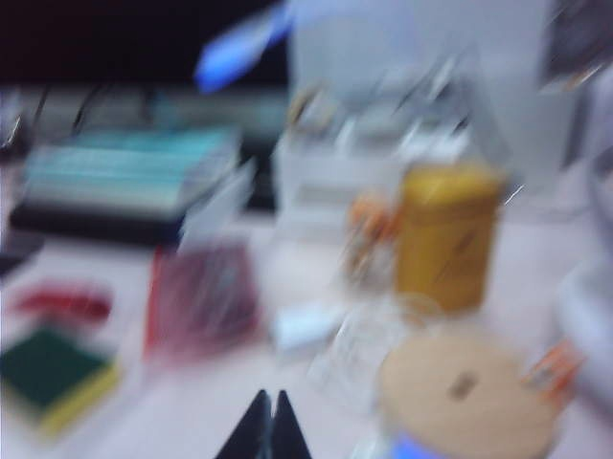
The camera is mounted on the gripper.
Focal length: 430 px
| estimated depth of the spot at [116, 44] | 22.5 inches |
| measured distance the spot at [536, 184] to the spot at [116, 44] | 25.5 inches |
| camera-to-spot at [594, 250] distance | 21.5 inches |
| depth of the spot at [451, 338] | 11.6 inches |
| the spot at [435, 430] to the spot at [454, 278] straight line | 8.3 inches |
